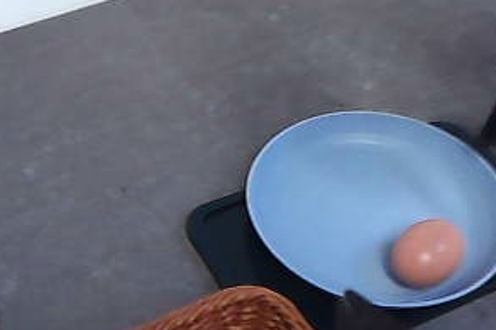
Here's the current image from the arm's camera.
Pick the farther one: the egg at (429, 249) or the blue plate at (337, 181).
My answer is the blue plate.
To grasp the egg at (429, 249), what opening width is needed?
5.9 cm
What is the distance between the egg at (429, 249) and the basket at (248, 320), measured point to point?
Best guess: 15.7 cm.
